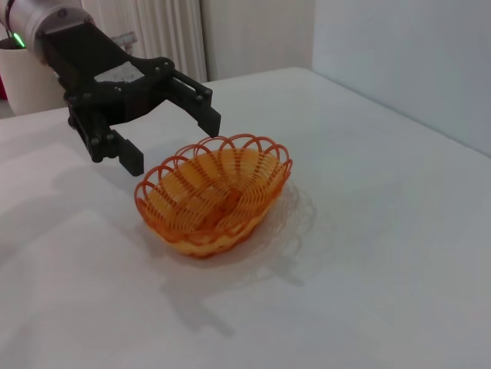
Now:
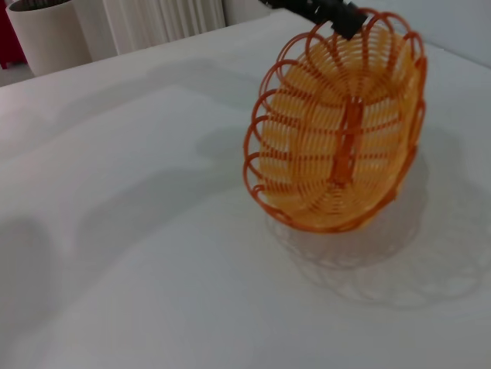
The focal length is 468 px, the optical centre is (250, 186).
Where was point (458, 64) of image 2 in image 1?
[418, 131]
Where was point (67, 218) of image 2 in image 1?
[47, 251]
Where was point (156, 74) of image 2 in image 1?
[140, 119]
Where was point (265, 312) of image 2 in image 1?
[233, 348]
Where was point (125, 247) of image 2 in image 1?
[102, 281]
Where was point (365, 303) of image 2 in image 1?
[327, 342]
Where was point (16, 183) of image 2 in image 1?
out of view
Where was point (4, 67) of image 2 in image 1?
out of view
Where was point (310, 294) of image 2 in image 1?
[277, 332]
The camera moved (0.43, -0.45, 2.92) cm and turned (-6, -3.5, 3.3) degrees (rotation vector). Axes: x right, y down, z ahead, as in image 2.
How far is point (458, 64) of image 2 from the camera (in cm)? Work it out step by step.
Match in image 1: (418, 131)
Lens distortion: small
With the camera's turn undone = (418, 131) rotated by (6, 3.5, -3.3) degrees = (450, 68)
Disparity in x = 450 - 458 = -8 px, too small to triangulate
Estimated depth ~ 53.7 cm
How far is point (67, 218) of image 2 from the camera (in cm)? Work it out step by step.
Match in image 1: (47, 251)
Lens distortion: small
With the camera's turn undone = (47, 251) rotated by (6, 3.5, -3.3) degrees = (84, 211)
Disparity in x = 84 - 67 = 17 px
Pixels from centre = 84 - 250 = -166 px
Depth = (focal length * move right - pixels from centre * move ahead) / disparity = (468 * 0.43 - (-166) * 2.92) / 17 = (201.24 - (-484.72)) / 17 = 685.96 / 17 = 40.4 cm
